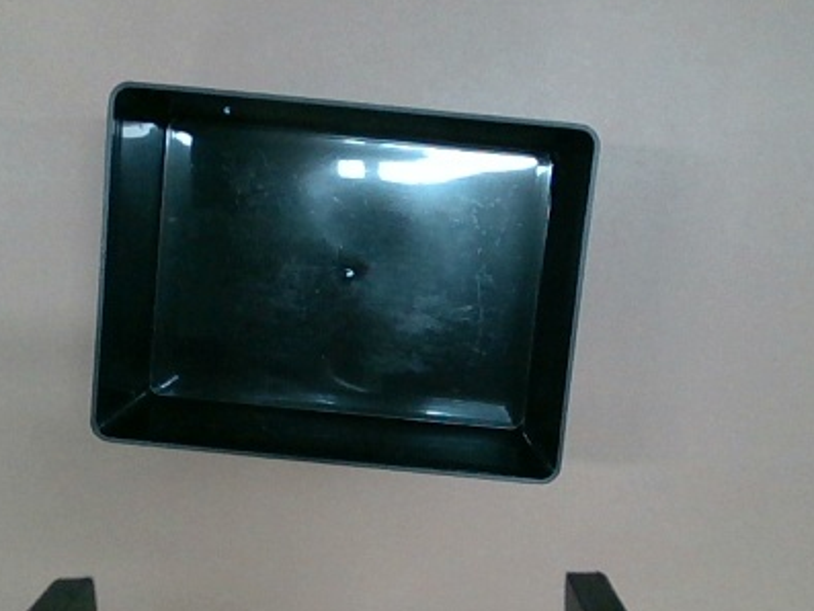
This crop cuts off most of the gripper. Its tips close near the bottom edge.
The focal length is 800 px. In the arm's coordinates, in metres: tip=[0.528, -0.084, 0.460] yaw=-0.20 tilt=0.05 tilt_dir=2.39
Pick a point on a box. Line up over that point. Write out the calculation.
Box: at (566, 296)
Where the gripper would land: (389, 320)
Error right in the image: about 0.127 m
Error up in the image: about 0.024 m
Image right, in the arm's axes = (cos(yaw), sin(yaw)) = (cos(-0.20), sin(-0.20)) = (0.980, -0.199)
Image up, in the arm's axes = (-sin(yaw), cos(yaw)) = (0.199, 0.980)
Move = error right * image right + error up * image up = 0.127 * (0.980, -0.199) + 0.024 * (0.199, 0.980) = (0.129, -0.002) m
Target = tip + move = (0.528, -0.084) + (0.129, -0.002) = (0.657, -0.086) m
Length of the move = sqrt(0.129^2 + (-0.002)^2) = 0.129 m
Lined up to begin with (within 0.02 m)? 0.129 >= 0.02, so no
